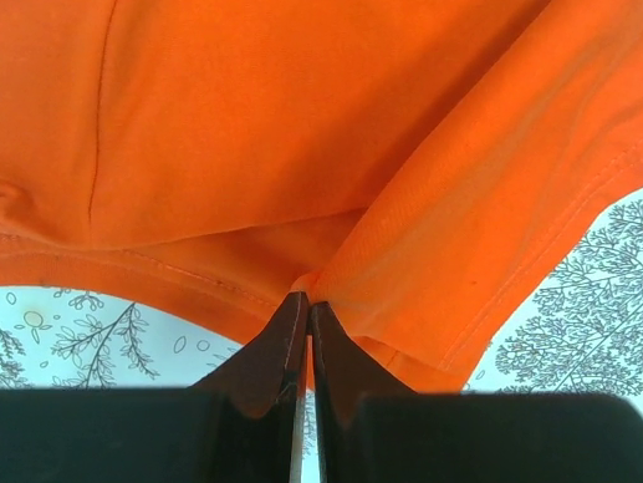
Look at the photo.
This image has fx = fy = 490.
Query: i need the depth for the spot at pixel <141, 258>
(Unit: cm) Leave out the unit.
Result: 20.3
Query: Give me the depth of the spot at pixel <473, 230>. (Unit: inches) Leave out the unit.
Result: 7.2
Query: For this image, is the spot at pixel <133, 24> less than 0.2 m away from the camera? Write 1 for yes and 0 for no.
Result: 1
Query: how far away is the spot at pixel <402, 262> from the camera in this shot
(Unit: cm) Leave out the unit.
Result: 17.1
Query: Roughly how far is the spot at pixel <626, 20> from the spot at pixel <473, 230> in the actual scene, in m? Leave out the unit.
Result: 0.081
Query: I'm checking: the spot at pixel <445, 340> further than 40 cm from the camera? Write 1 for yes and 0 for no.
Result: 0
